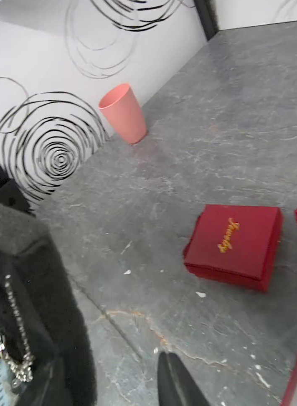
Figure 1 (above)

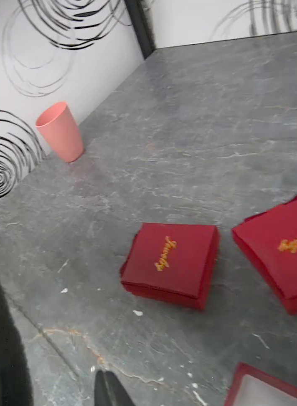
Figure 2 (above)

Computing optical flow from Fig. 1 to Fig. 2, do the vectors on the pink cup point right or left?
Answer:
Left
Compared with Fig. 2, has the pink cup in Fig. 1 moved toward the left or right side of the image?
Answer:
Right
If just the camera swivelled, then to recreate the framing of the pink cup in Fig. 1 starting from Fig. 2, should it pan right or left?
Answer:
Left
